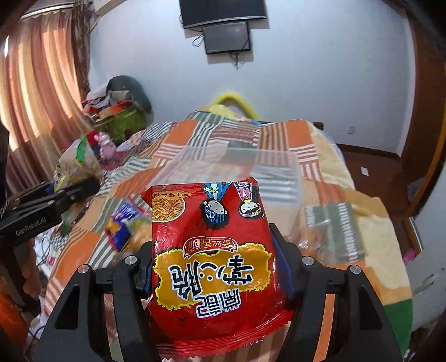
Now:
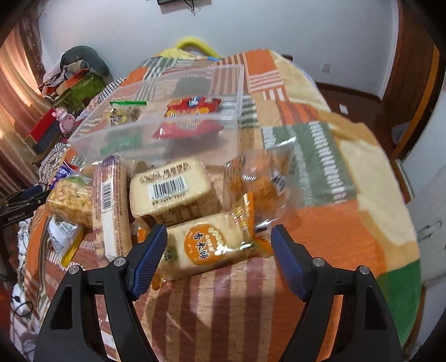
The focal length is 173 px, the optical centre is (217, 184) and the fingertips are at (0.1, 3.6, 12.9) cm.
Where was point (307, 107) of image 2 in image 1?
[337, 188]
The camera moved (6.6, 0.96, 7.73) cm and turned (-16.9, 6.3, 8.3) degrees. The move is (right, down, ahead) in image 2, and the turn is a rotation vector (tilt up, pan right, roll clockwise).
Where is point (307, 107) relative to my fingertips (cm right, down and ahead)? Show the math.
Same point in image 1: (337, 188)
Lens distortion: too large to triangulate
Depth ≈ 23.6 cm
Right of the camera ≈ 14.8 cm
Down from the camera ≈ -12.8 cm
From the fingertips = (right, down, depth) − fingertips = (14.8, -12.8, 23.6) − (0.1, 3.6, 12.9) = (14.7, -16.4, 10.7) cm
Is that point where the fingertips would close? no
